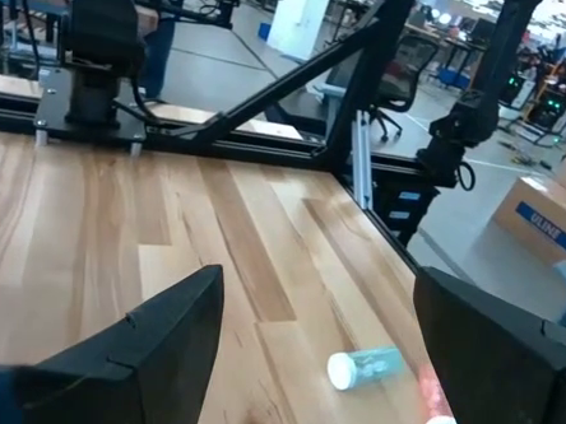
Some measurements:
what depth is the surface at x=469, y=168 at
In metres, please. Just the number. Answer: 0.833
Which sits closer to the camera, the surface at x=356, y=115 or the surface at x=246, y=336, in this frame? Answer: surface at x=246, y=336
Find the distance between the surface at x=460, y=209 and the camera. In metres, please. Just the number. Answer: 3.295
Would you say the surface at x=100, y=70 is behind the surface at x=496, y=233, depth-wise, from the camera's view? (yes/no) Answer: No.
